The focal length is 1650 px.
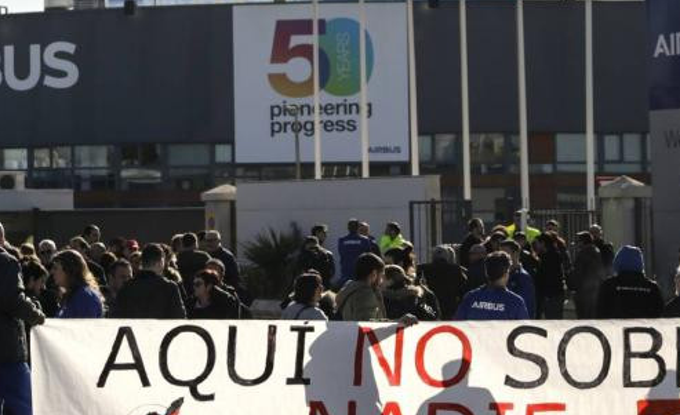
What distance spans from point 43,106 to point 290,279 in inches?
1461

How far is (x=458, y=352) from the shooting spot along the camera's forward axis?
11323 mm

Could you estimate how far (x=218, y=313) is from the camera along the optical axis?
41.5 feet

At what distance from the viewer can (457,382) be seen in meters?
11.3

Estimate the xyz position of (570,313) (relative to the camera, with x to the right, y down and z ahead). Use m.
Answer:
(3.35, 1.55, 24.67)

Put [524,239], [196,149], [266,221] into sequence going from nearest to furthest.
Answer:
[524,239] → [266,221] → [196,149]

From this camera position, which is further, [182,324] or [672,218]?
[672,218]

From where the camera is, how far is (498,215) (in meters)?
32.9

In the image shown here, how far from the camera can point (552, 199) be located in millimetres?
63348

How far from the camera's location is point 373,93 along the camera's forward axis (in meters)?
63.0

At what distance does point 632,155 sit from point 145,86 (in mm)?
19003

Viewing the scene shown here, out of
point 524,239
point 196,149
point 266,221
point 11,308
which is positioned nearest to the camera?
point 11,308

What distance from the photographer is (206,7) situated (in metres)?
63.6

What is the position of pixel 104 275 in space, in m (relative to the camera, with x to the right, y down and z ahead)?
(-2.53, 0.73, 17.63)

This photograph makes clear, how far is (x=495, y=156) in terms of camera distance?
209ft

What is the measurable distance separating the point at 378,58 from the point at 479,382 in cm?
5223

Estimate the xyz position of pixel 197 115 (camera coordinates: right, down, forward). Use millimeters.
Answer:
(-5465, -3559, 63338)

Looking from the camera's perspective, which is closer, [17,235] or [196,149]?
[17,235]

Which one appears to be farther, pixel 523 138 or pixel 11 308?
pixel 523 138

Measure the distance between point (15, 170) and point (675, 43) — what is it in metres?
45.6

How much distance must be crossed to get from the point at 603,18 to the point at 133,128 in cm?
1881

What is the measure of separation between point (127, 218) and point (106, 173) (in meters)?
19.1

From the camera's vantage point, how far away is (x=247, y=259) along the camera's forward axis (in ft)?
108
